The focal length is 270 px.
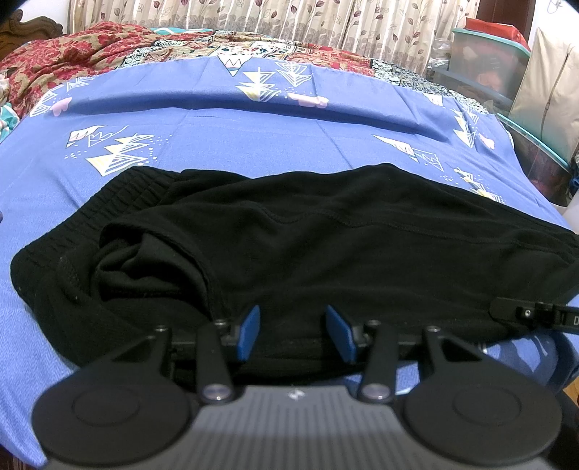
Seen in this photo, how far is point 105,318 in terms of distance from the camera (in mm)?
102

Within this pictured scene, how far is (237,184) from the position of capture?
0.722 feet

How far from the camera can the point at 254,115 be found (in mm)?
465

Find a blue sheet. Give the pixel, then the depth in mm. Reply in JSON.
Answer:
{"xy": [253, 137], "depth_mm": 383}

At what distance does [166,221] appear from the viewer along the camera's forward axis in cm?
15.6

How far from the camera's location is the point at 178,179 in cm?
20.4

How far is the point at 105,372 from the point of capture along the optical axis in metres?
0.057

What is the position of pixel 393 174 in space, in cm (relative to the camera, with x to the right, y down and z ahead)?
(11.5, -8.9, 29.8)

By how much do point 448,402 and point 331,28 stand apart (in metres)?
1.494

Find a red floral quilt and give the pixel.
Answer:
(72,54)

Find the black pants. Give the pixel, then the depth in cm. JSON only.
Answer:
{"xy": [289, 231], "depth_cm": 20.1}

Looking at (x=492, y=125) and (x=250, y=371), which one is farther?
(x=492, y=125)

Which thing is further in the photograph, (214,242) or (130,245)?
(214,242)

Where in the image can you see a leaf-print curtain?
(271, 14)

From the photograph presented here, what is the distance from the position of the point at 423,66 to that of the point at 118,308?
5.450ft

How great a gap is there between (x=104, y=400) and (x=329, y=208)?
0.214 m

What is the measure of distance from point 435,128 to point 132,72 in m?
0.773

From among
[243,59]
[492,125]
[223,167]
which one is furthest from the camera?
[492,125]

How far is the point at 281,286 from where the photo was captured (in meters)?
0.166

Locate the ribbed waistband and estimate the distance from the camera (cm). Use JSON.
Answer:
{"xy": [119, 195], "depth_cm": 17.4}

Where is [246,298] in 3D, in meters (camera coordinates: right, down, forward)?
(-0.029, 0.028, 0.155)

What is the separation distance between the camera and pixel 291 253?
0.190m
